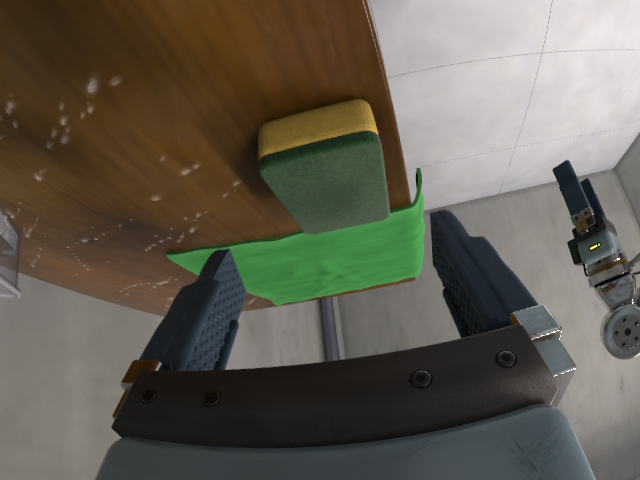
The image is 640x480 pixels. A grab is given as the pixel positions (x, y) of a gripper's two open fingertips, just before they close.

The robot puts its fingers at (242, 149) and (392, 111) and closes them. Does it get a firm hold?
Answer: Yes

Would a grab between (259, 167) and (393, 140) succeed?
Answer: Yes

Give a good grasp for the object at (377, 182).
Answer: [[255, 161], [392, 123]]

